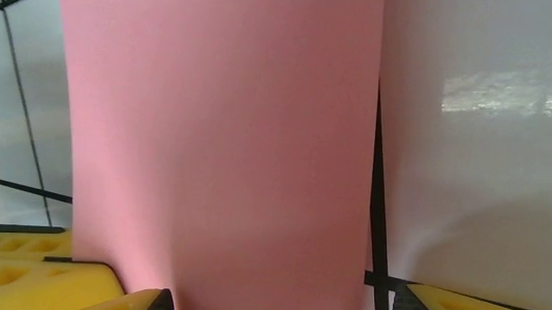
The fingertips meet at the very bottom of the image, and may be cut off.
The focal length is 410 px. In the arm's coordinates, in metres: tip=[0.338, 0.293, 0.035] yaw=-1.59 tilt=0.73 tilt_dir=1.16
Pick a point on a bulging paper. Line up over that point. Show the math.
Bulging paper: pixel (224, 112)
Going straight down, the gripper lands at: (314, 285)
Gap right in the image ≈ -0.019 m
Gap up in the image ≈ 0.044 m
Image right, in the arm's axes = (cos(yaw), sin(yaw)) = (cos(-1.59), sin(-1.59)) = (-0.019, -1.000)
Image up, in the arm's axes = (-sin(yaw), cos(yaw)) = (1.000, -0.019)
Move = gap right · image right + gap up · image up = -0.019 · (-0.019, -1.000) + 0.044 · (1.000, -0.019) = (0.044, 0.018) m
New position = tip + move = (0.338, 0.293) + (0.044, 0.018) = (0.382, 0.311) m
Length of the move = √(0.044² + 0.018²) = 0.048 m
Already lined up (within 0.02 m)? 0.048 ≥ 0.02, so no
